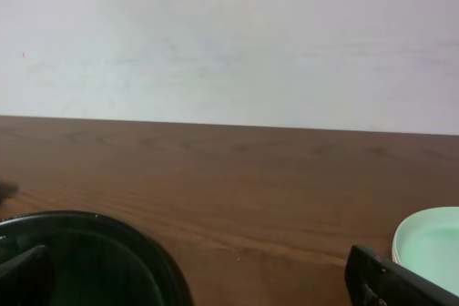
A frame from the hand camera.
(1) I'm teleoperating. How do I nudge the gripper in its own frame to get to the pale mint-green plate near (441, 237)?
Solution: right: 25.2 centimeters; down: 12.3 centimeters; forward: 17.2 centimeters
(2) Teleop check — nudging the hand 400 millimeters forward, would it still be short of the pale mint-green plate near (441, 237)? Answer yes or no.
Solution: no
